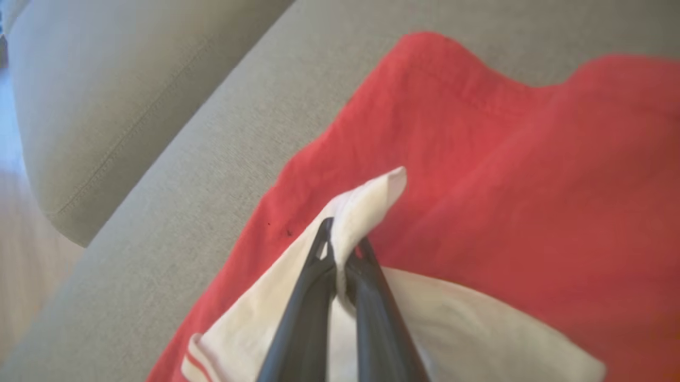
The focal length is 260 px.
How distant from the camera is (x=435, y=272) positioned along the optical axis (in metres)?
0.104

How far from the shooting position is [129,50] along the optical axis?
348mm

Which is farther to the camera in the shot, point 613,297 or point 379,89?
point 379,89

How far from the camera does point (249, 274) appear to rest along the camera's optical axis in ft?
0.451

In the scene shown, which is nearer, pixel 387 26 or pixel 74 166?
pixel 387 26

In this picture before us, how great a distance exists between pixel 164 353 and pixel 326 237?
123 millimetres

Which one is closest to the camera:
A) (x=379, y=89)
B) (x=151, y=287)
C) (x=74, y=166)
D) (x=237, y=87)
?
(x=379, y=89)

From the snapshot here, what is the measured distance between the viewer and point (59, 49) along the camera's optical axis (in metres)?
0.465

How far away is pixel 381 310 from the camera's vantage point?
2.53 inches

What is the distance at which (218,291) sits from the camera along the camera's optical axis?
0.138 m

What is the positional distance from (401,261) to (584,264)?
66 millimetres

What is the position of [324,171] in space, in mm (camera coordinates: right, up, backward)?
(-8, 17, -139)

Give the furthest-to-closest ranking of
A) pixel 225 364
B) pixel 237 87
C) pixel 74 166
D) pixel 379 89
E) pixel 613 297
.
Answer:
pixel 74 166
pixel 237 87
pixel 379 89
pixel 225 364
pixel 613 297

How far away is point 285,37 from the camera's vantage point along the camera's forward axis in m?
0.207

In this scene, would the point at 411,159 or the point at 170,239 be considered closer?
the point at 411,159

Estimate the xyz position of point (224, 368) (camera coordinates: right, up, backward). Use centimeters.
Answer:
(-5.3, -7.7, -11.7)

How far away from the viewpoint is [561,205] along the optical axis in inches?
3.85

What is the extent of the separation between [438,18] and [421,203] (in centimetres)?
11.9

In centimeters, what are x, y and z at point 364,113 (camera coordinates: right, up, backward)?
(1.3, 4.7, -13.7)

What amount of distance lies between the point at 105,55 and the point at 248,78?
1.117ft

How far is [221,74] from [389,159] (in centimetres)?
32.8

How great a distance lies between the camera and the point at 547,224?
98 mm
